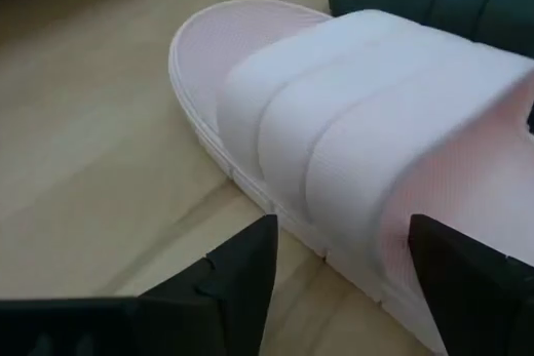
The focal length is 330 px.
how much to move the arm left or right and up or down so it lines up with the loose pink slide near x=396, y=161

0 inches to the right / 1 inch up

How far away does the loose pink slide near x=396, y=161 sit from the point where this was shot?

about 3 inches

